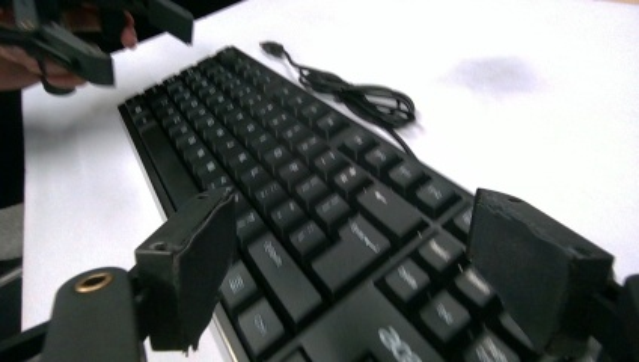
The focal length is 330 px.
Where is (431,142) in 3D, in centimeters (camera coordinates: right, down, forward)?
(7.3, -2.5, 21.2)

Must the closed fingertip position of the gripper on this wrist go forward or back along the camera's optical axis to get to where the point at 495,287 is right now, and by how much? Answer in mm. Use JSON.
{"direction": "back", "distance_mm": 29}

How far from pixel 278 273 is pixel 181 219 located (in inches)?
3.20

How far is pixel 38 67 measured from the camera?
257 millimetres

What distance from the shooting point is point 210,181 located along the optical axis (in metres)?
0.200

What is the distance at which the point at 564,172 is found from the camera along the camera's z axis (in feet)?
0.573

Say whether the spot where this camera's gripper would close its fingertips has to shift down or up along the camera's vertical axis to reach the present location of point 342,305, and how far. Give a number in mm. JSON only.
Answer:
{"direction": "down", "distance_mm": 44}

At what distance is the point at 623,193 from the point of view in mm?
159

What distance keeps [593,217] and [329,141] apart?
140mm

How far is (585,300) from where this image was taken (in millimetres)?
63

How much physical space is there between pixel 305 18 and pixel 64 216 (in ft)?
1.067

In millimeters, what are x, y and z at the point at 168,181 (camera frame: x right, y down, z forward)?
(-98, 1, 212)

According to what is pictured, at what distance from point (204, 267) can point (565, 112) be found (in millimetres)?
232

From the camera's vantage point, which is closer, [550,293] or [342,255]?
[550,293]

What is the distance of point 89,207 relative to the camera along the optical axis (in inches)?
9.29

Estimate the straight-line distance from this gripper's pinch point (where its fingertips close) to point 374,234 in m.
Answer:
0.044

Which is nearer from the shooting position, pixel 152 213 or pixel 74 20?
pixel 152 213

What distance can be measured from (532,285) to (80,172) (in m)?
0.316

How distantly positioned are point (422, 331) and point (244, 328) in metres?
0.070

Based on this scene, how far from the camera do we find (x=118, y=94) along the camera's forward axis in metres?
0.357

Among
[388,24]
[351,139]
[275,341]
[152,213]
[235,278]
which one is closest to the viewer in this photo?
[275,341]

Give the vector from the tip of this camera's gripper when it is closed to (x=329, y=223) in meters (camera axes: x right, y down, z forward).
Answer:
(-0.004, 0.014, 0.046)

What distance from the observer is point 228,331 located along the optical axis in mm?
138

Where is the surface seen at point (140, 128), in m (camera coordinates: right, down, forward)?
(-0.145, -0.042, 0.265)

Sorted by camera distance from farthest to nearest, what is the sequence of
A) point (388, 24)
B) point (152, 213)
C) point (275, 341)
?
point (388, 24), point (152, 213), point (275, 341)

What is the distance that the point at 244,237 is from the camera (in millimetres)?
165

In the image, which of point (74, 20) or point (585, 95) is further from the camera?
point (74, 20)
